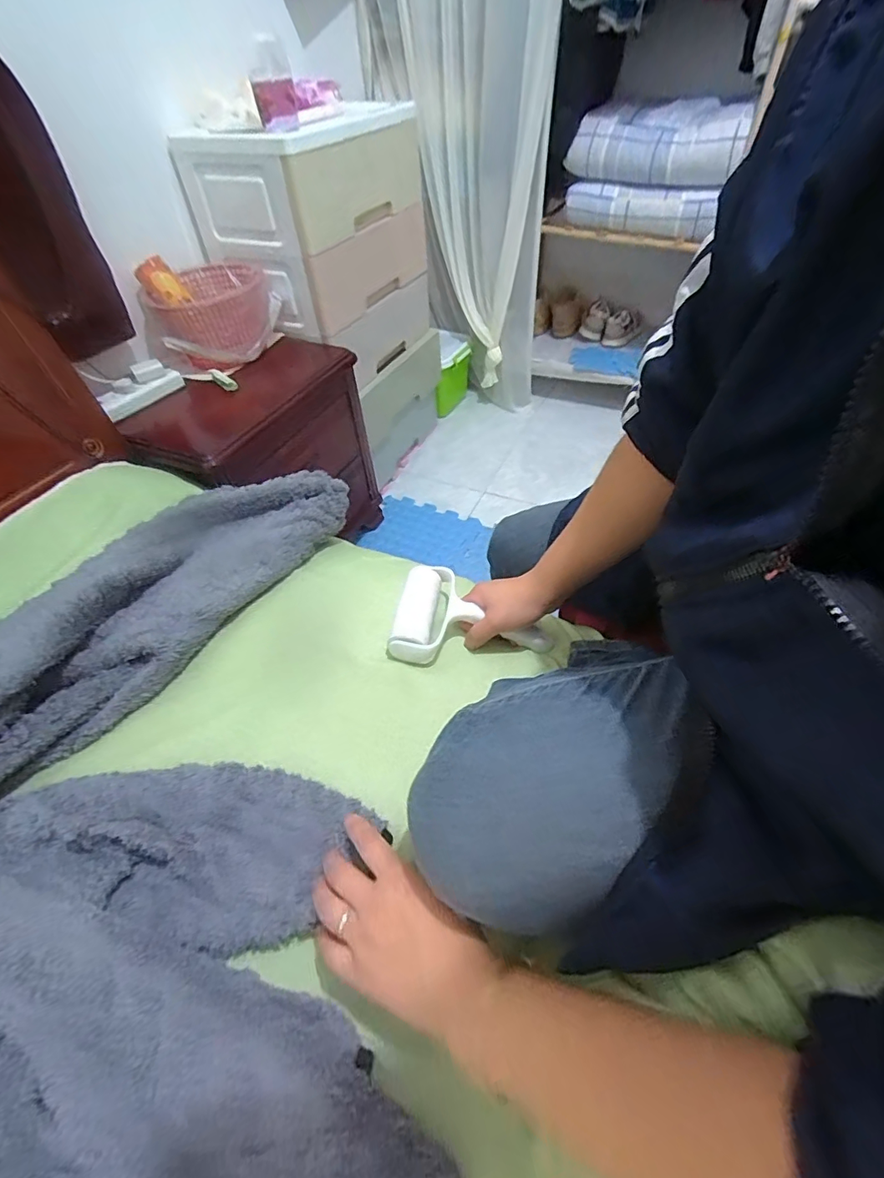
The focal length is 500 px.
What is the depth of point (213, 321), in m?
0.944
